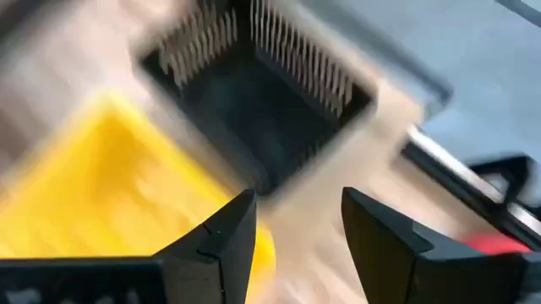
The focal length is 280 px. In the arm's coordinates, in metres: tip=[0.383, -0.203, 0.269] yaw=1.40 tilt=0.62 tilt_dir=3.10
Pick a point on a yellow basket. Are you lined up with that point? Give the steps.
Yellow basket: pixel (121, 218)
Going straight down, the gripper lands at: (304, 217)
Offset right in the image ≈ -0.151 m
Offset up in the image ≈ -0.005 m
Image right, in the arm's axes = (cos(yaw), sin(yaw)) = (cos(1.40), sin(1.40)) = (0.170, 0.985)
Image up, in the arm's axes = (-sin(yaw), cos(yaw)) = (-0.985, 0.170)
Move = offset right × image right + offset up × image up = -0.151 × (0.170, 0.985) + (-0.005) × (-0.985, 0.170) = (-0.021, -0.150) m
Target = tip + move = (0.383, -0.203) + (-0.021, -0.150) = (0.362, -0.353) m
Length of the move = √((-0.021)² + (-0.150)²) = 0.151 m
Lined up (within 0.02 m)? 0.151 ≥ 0.02, so no
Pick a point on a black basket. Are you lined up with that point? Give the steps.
Black basket: pixel (267, 94)
Going straight down, the gripper lands at: (304, 217)
Offset right in the image ≈ -0.050 m
Offset up in the image ≈ 0.177 m
Image right, in the arm's axes = (cos(yaw), sin(yaw)) = (cos(1.40), sin(1.40)) = (0.170, 0.985)
Image up, in the arm's axes = (-sin(yaw), cos(yaw)) = (-0.985, 0.170)
Move = offset right × image right + offset up × image up = -0.050 × (0.170, 0.985) + 0.177 × (-0.985, 0.170) = (-0.183, -0.019) m
Target = tip + move = (0.383, -0.203) + (-0.183, -0.019) = (0.200, -0.222) m
Length of the move = √((-0.183)² + (-0.019)²) = 0.184 m
Lined up (within 0.02 m)? 0.184 ≥ 0.02, so no
